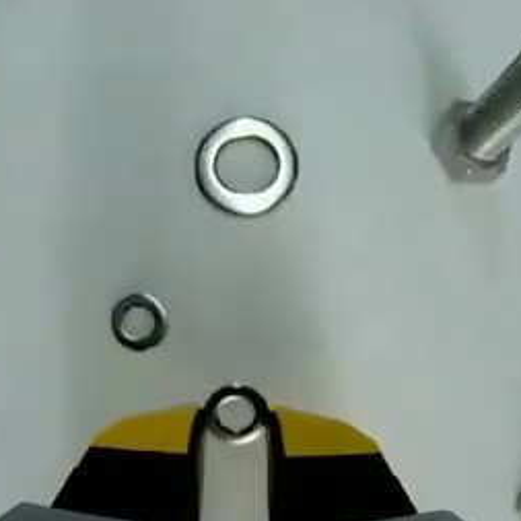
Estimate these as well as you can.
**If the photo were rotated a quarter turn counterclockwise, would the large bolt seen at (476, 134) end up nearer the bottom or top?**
Top

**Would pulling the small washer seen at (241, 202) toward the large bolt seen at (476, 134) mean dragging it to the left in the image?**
No

